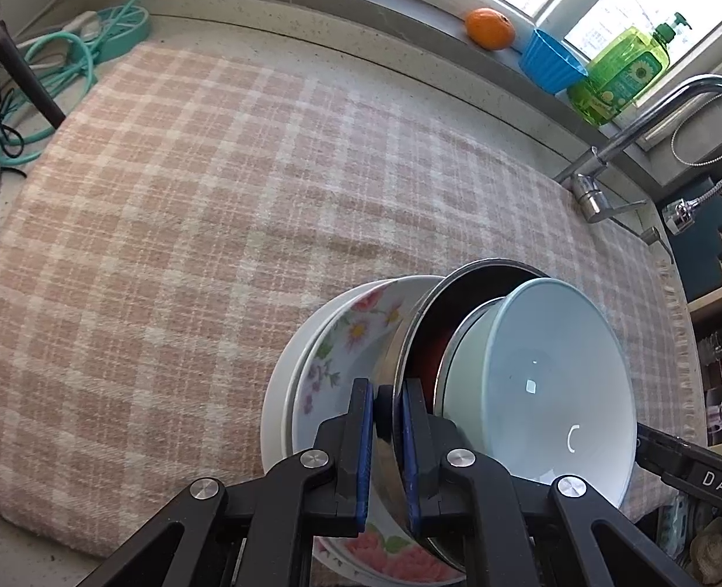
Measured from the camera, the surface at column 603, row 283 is 0.385 m away.
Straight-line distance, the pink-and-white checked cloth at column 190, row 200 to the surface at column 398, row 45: 0.370 m.
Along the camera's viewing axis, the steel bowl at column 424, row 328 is 0.134 m out.
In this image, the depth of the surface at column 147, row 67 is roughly 0.260 m.
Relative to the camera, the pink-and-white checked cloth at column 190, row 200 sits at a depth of 0.231 m.
